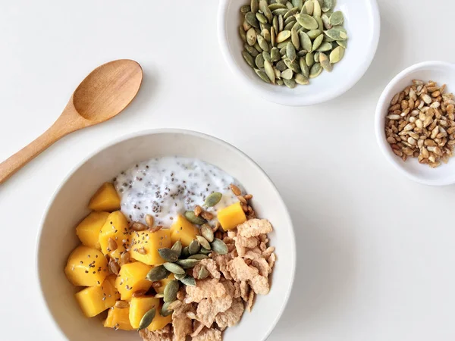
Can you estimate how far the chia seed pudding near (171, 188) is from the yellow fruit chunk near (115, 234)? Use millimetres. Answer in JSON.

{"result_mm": 41}

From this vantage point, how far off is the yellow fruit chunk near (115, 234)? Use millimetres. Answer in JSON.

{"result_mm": 408}

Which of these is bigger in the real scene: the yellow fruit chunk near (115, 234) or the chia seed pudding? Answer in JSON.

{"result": "chia seed pudding"}

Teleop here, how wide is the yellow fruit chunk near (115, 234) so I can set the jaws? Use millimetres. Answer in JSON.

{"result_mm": 17}

